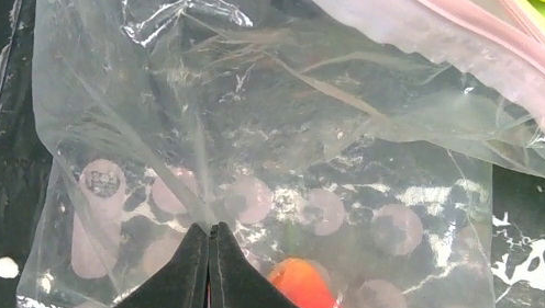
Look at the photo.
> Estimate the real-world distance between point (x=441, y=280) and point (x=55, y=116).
Around 25.8 cm.
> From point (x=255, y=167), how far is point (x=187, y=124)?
I'd say 4.9 cm.
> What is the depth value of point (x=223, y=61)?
Point (x=223, y=61) sits about 27.6 cm away.
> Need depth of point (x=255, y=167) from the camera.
28.3 cm, roughly.
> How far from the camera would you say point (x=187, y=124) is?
The camera is 28.6 cm from point (x=187, y=124).
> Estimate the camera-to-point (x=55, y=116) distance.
Close to 30.1 cm.
